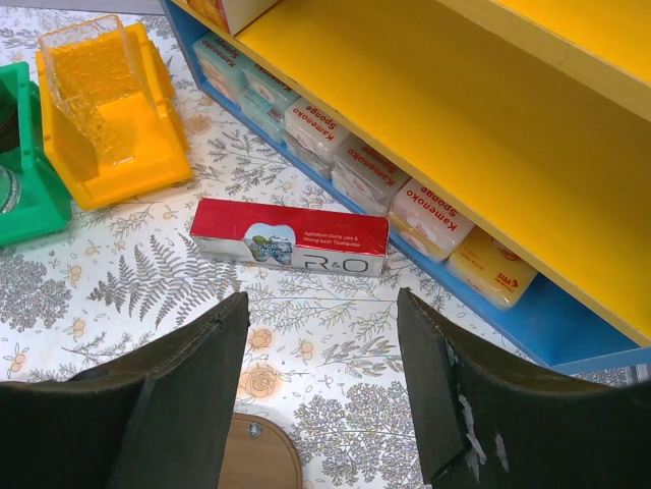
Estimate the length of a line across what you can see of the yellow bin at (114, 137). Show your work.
True size ≈ 18.6 cm
Endpoints: (80, 24), (132, 196)
Size in the image = √((132 − 80)² + (196 − 24)²) = 180 px
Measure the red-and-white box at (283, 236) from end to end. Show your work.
True size ≈ 18.3 cm
Endpoints: (192, 226), (386, 248)
Size in the image = √((386 − 192)² + (248 − 226)²) = 195 px
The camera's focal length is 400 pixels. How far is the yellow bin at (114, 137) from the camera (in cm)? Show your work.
Depth = focal length × true size / size in the image = 400 × 18.6 / 180 = 41.3 cm
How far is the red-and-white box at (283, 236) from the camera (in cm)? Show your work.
Depth = focal length × true size / size in the image = 400 × 18.3 / 195 = 37.5 cm
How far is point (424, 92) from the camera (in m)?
0.30
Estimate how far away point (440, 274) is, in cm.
38.6
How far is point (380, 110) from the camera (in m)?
0.30
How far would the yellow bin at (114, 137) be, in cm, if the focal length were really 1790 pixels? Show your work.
Depth = focal length × true size / size in the image = 1790 × 18.6 / 180 = 185.0 cm
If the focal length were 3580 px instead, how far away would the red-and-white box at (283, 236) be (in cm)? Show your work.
Depth = focal length × true size / size in the image = 3580 × 18.3 / 195 = 336.0 cm
